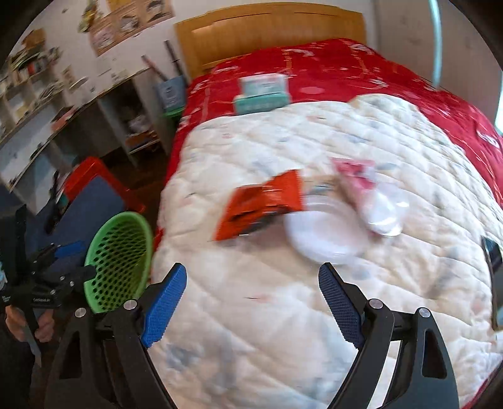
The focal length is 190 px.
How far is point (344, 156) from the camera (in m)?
0.301
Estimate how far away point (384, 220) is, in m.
0.190
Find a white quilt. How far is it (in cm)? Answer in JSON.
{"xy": [252, 335], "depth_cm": 15.2}
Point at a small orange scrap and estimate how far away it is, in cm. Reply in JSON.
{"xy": [280, 196], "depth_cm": 19.1}
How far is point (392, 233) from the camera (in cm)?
18.7
